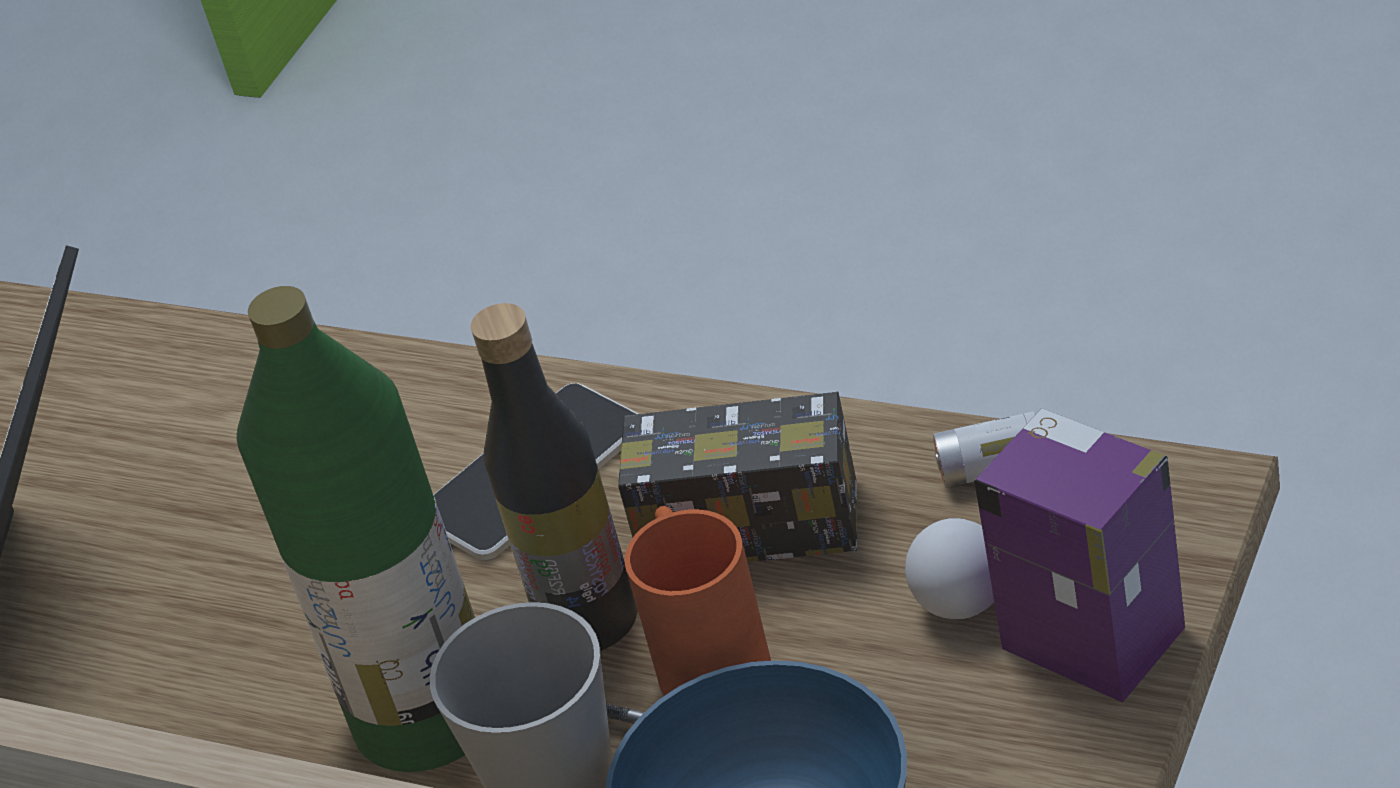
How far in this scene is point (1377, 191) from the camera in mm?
2914

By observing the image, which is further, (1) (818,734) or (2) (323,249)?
(2) (323,249)

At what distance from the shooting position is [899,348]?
112.98 inches

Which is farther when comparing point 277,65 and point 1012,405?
point 277,65

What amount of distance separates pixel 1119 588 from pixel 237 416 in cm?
64.6

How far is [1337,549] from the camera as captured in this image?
2.563 meters

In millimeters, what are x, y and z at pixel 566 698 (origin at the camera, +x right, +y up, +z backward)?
(-73, -167, -1585)

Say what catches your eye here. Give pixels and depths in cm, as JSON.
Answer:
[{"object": "ball", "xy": [950, 569], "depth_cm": 160.0}, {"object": "bottle", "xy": [549, 484], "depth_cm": 158.2}]

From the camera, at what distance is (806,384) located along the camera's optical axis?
9.367 feet

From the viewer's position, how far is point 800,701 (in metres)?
1.566

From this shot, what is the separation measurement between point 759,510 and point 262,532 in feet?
1.093

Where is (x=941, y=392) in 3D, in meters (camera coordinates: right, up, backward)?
(0.235, 0.001, -2.810)

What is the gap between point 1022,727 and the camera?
1.570 m

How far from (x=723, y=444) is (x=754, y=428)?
0.069ft

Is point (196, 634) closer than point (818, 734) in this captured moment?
No

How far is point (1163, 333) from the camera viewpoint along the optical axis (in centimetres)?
281.5

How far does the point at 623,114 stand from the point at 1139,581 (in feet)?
5.878

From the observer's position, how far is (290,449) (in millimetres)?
1472
